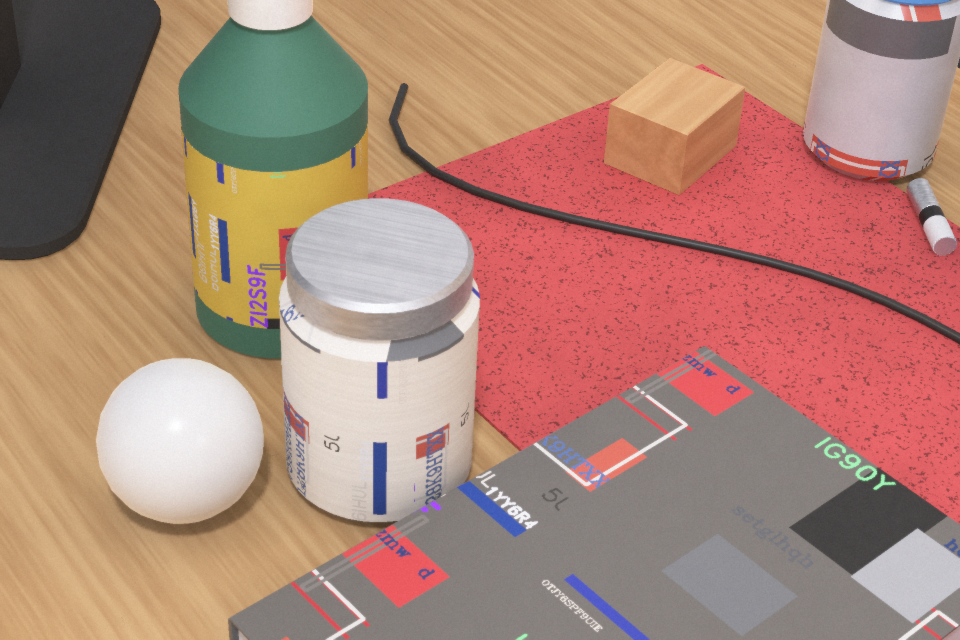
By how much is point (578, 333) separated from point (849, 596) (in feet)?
0.574

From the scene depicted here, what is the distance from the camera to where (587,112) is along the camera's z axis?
2.706 feet

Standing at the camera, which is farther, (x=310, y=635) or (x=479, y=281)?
(x=479, y=281)

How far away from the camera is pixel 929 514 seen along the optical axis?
0.597m

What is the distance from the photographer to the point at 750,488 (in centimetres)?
60.4

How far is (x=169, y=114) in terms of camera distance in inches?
31.97

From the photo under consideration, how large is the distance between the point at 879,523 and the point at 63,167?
382mm

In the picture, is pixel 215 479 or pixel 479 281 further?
pixel 479 281

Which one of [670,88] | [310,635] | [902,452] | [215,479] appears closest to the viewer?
[310,635]

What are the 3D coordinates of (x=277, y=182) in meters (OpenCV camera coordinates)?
(-0.073, -0.049, 0.625)

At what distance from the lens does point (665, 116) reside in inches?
30.07

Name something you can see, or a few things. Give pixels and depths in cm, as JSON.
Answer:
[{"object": "battery", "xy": [931, 217], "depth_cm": 75.2}, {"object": "ball", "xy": [180, 440], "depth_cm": 57.3}]

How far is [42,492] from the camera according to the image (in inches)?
24.35

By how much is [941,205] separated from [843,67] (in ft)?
0.258

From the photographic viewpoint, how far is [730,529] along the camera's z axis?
58.8cm

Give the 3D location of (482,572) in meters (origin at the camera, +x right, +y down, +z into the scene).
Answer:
(0.001, 0.082, 0.568)

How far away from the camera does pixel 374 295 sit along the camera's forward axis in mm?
554

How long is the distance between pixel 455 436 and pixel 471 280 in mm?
59
